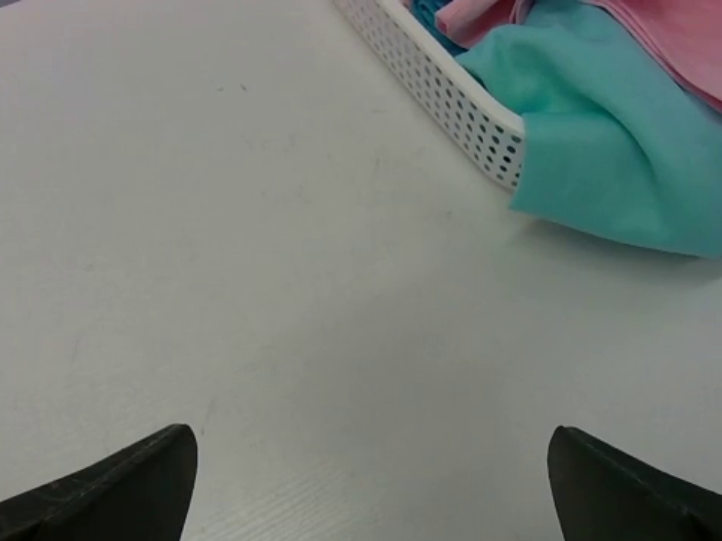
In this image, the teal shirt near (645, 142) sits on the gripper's right.
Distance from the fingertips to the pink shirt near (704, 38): 32 centimeters.
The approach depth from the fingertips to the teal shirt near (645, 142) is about 20 centimeters.
